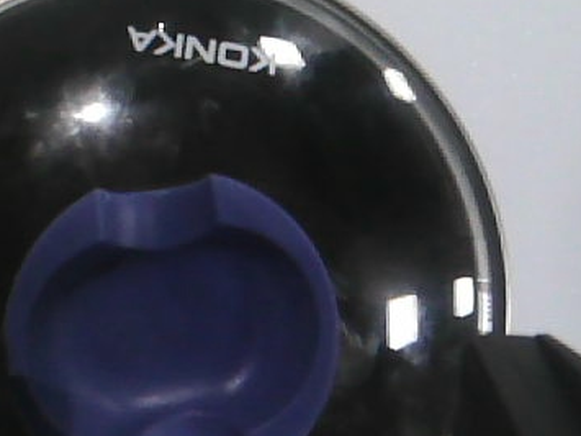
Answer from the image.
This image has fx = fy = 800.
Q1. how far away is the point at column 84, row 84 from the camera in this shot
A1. 7.2 inches.

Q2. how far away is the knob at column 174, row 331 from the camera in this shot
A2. 6.0 inches.

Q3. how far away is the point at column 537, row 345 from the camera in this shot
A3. 4.3 inches.

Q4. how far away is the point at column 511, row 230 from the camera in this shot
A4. 12.1 inches.

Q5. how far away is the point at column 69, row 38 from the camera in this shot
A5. 7.3 inches.

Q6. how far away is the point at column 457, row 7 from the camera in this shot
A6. 11.9 inches.

